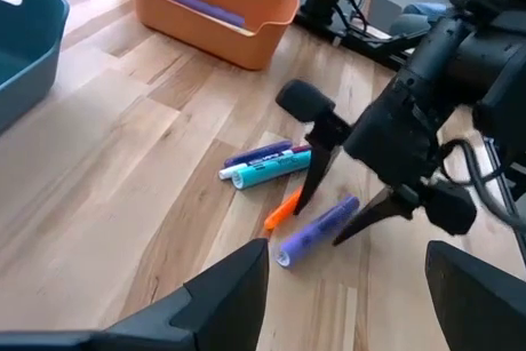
Prompt: Would shoving the blue bin located at (6, 36) leftward bring it closer to the middle of the picture?
Response: No

Prompt: If the image is read out row by row starting from the top, is the purple marker located at (299, 244) reached before the teal marker located at (278, 167)?
Response: No

Prompt: If a horizontal line swept down the image from its top edge, which would it touch first, the teal marker located at (278, 167) or the purple marker located at (299, 244)?
Response: The teal marker

